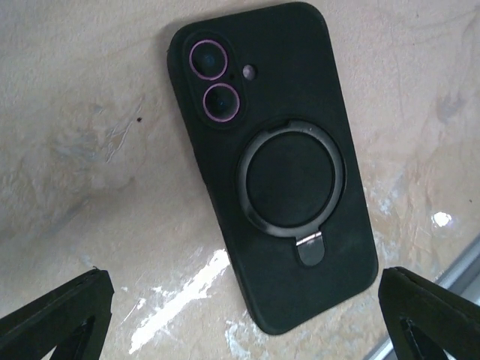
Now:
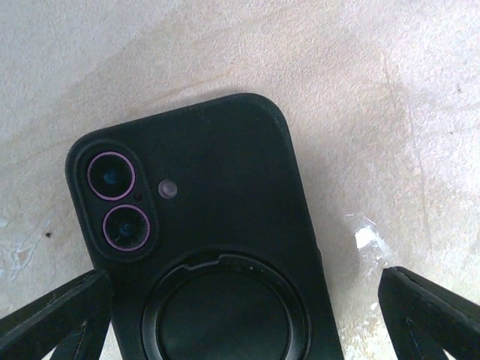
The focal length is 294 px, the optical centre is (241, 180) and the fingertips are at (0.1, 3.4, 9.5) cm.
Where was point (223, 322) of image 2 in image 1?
[291, 173]
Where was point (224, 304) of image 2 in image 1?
[292, 159]
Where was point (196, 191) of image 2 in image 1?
[271, 73]
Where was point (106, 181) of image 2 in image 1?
[205, 64]
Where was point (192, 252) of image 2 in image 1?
[270, 120]
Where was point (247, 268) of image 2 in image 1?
[307, 131]
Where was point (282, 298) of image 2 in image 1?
[329, 153]
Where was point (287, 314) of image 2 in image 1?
[333, 164]
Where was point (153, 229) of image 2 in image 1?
[243, 102]
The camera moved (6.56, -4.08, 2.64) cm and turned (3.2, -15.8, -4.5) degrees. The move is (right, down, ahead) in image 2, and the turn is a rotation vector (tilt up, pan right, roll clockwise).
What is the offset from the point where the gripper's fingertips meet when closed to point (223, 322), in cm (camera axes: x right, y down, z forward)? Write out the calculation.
In image 1: (291, 173)
Lens distortion: small
With the camera's turn undone = (291, 173) rotated by (-3.2, 15.8, 4.5) degrees = (381, 197)
Shift in x = 381 - 223 = 158 px
Pixels from centre = 381 - 241 = 140 px
Depth = (focal length * move right - pixels from centre * move ahead) / shift = (294 * 6.56 - 140 * 2.64) / 158 = (1928.64 - 369.6) / 158 = 1559.04 / 158 = 9.9 cm
Right of the camera = (x - centre x) * depth / focal length = (223 - 241) * 9.9 / 294 = -0.6 cm
Down from the camera = (y - centre y) * depth / focal length = (322 - 180) * 9.9 / 294 = 4.8 cm
From the fingertips = (right, down, depth) - fingertips = (-0.6, 4.8, 9.9) - (0.1, 3.4, 9.5) = (-0.7, 1.4, 0.4) cm
Is that point where the fingertips would close? maybe
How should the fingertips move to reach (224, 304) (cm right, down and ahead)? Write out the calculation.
In image 1: (292, 159)
Lens distortion: small
With the camera's turn undone = (292, 159) rotated by (-3.2, 15.8, 4.5) degrees = (383, 182)
Shift in x = 383 - 224 = 159 px
Pixels from centre = 383 - 241 = 142 px
Depth = (focal length * move right - pixels from centre * move ahead) / shift = (294 * 6.56 - 142 * 2.64) / 159 = (1928.64 - 374.88) / 159 = 1553.76 / 159 = 9.8 cm
Right of the camera = (x - centre x) * depth / focal length = (224 - 241) * 9.8 / 294 = -0.6 cm
Down from the camera = (y - centre y) * depth / focal length = (304 - 180) * 9.8 / 294 = 4.1 cm
From the fingertips = (right, down, depth) - fingertips = (-0.6, 4.1, 9.8) - (0.1, 3.4, 9.5) = (-0.7, 0.7, 0.3) cm
Is that point where the fingertips would close? yes
